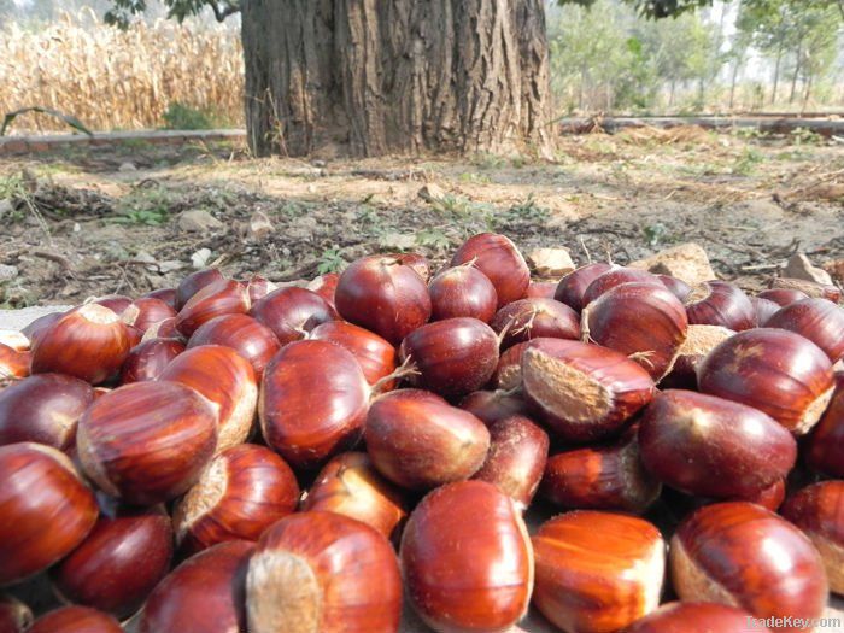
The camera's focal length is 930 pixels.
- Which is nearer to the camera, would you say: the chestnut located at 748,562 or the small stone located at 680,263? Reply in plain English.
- Between the chestnut located at 748,562 and the small stone located at 680,263, the one that comes first in depth is the chestnut.
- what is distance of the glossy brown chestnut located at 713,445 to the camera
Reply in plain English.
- The distance between the lens and the glossy brown chestnut located at 713,445 is 7 inches.
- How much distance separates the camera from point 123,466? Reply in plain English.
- The depth of point 123,466 is 7 inches.
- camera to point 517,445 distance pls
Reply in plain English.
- The z-distance from the camera to point 517,445 is 8 inches.
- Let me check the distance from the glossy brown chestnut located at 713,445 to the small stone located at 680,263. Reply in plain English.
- The actual distance between the glossy brown chestnut located at 713,445 and the small stone located at 680,263 is close to 8 inches.
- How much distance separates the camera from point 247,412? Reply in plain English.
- Point 247,412 is at a depth of 9 inches.
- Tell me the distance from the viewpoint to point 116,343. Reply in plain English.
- The image puts point 116,343 at a depth of 10 inches.
